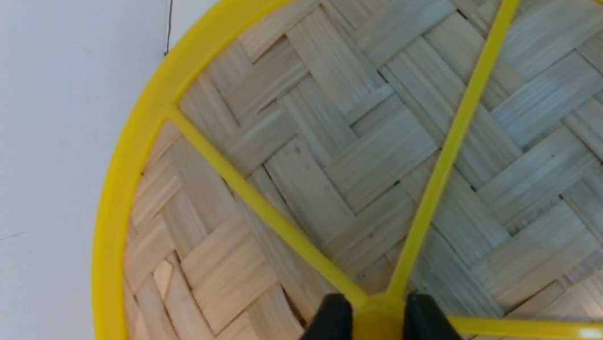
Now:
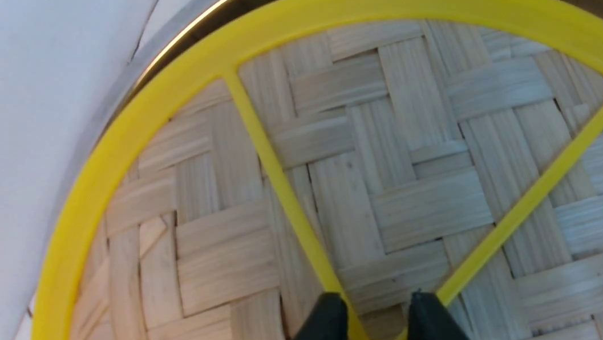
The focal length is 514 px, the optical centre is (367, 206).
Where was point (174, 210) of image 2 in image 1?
[173, 249]
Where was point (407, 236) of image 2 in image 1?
[367, 192]
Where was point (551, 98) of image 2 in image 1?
[455, 10]
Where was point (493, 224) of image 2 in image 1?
[439, 149]
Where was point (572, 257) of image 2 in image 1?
[522, 149]
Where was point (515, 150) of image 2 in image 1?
[437, 73]
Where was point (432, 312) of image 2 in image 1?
on the gripper
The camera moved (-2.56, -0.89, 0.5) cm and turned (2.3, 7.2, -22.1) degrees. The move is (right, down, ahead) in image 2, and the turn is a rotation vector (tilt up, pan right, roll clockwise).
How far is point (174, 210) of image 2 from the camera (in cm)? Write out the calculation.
Same point in image 1: (173, 249)
Lens distortion: small
With the camera's turn undone = (173, 249) rotated by (-2.3, -7.2, 22.1) degrees = (90, 179)
Disparity in x = 90 - 174 = -84 px
Pixels from centre = 90 - 367 = -277 px
Depth = (focal length * move right - pixels from centre * move ahead) / disparity = (514 * (-2.56) - (-277) * 0.5) / (-84) = (-1315.84 - (-138.5)) / (-84) = -1177.34 / (-84) = 14.0 cm
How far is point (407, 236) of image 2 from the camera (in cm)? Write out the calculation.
Same point in image 1: (367, 192)
Lens distortion: small
With the camera's turn undone = (367, 192) rotated by (-2.3, -7.2, 22.1) degrees = (305, 201)
Disparity in x = 305 - 407 = -102 px
Pixels from centre = 305 - 367 = -62 px
Depth = (focal length * move right - pixels from centre * move ahead) / disparity = (514 * (-2.56) - (-62) * 0.5) / (-102) = (-1315.84 - (-31)) / (-102) = -1284.84 / (-102) = 12.6 cm
